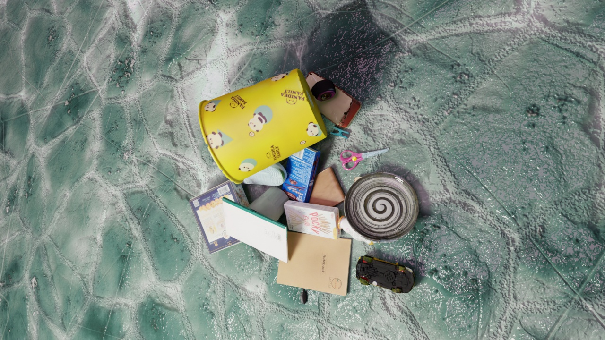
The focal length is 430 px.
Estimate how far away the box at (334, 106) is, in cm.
116.9
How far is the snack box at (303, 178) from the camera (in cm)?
118.4
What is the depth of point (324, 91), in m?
1.087
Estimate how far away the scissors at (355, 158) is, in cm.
113.1
